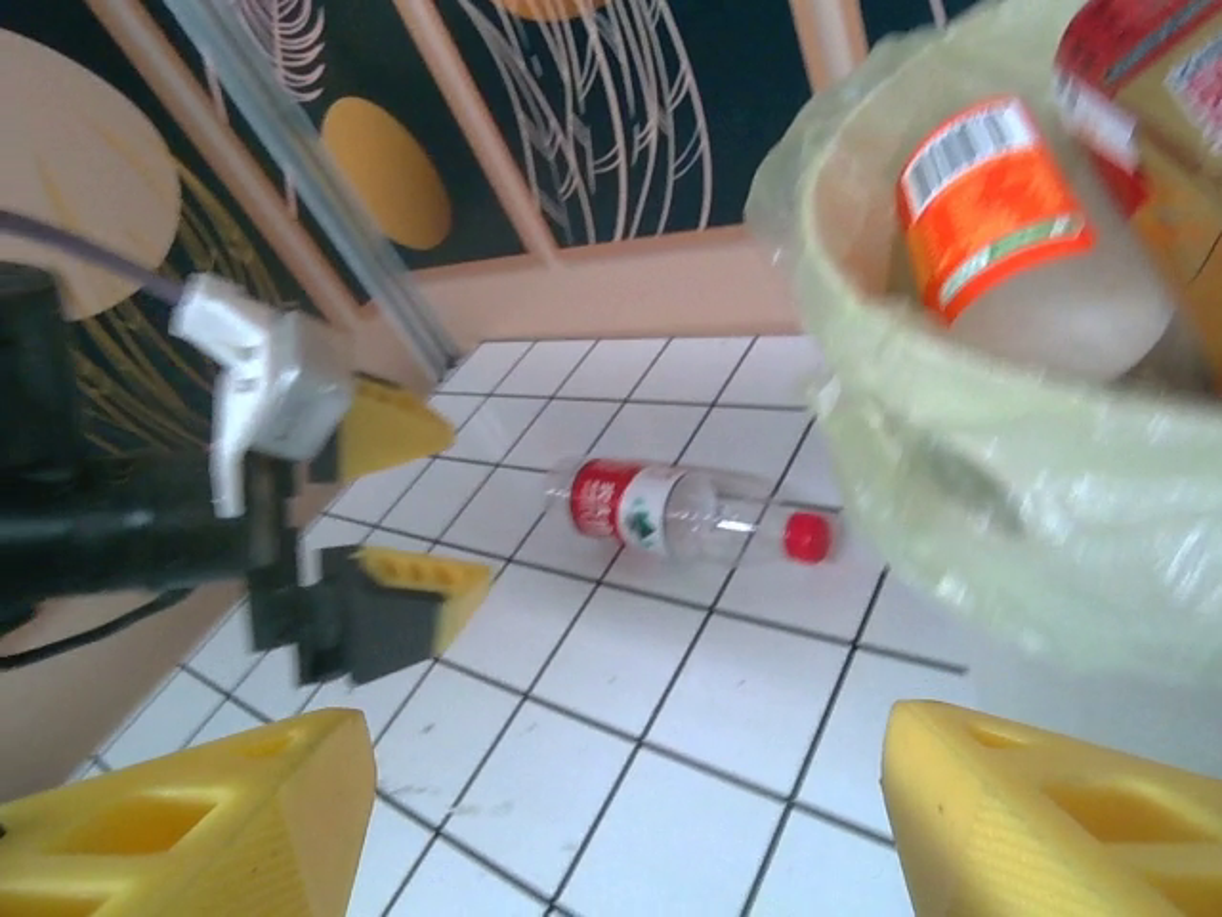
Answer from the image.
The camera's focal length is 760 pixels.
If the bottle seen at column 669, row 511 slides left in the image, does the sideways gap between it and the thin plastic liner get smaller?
no
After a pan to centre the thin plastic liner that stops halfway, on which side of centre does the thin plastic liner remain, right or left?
right
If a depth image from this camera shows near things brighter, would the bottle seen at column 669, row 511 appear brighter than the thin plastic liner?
no
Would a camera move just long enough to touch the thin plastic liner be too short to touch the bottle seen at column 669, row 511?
yes
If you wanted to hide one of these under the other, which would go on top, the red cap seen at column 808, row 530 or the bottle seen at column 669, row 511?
the bottle
